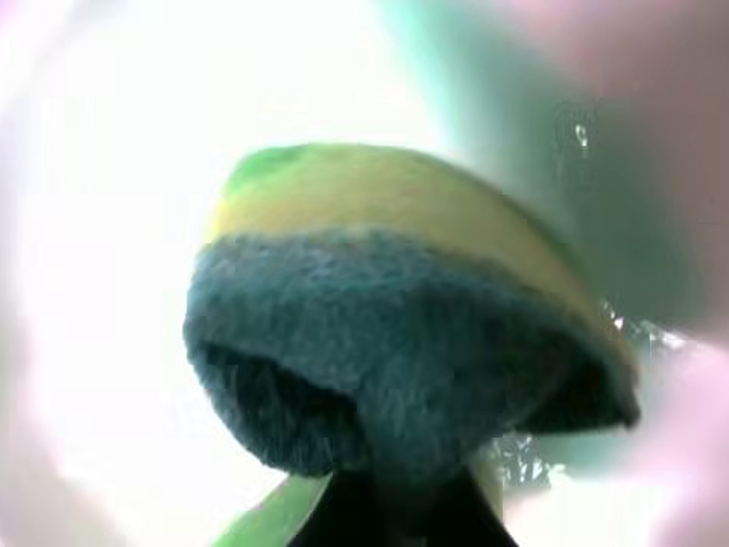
[request] If I drew a straight line from pixel (9, 377) to pixel (369, 47), how long would it be (centimeters)?
[reply] 8.9cm
[request] From where this photo was taken, how far away is pixel (476, 219) (centimeters)?
[reply] 7.5cm
[request] Let me know the depth of pixel (140, 388). (Unit: centimeters)
[reply] 10.1cm
[request] i need the depth for pixel (5, 184)
(Unit: centimeters)
[reply] 7.9cm
[request] Of the two, pixel (369, 47) and pixel (22, 482), which one is farther back?
[reply] pixel (22, 482)
[request] dist pixel (140, 388) to pixel (5, 184) (centimeters)?
[reply] 4.4cm
[request] Could you work out the distance between pixel (476, 219) and pixel (233, 499) (centimeters)?
[reply] 8.6cm
[request] I'm checking: pixel (9, 377) further than 20cm from the camera? Answer yes or no.
[reply] no
